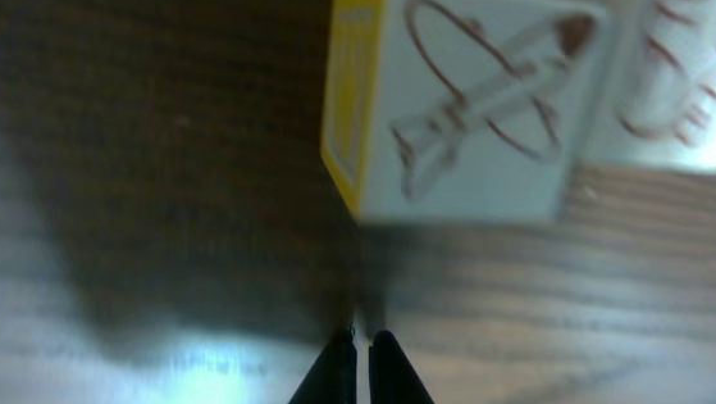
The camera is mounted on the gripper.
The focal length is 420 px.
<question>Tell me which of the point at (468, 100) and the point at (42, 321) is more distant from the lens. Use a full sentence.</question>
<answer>Ranking the point at (468, 100) and the point at (42, 321) by depth, the farther comes out as the point at (42, 321).</answer>
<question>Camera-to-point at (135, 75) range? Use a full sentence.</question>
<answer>The distance between the camera and the point at (135, 75) comes out to 6.7 cm.</answer>
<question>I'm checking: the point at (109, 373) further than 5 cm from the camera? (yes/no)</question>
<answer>yes</answer>
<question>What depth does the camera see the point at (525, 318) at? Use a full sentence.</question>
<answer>The range from the camera to the point at (525, 318) is 11.2 cm.</answer>
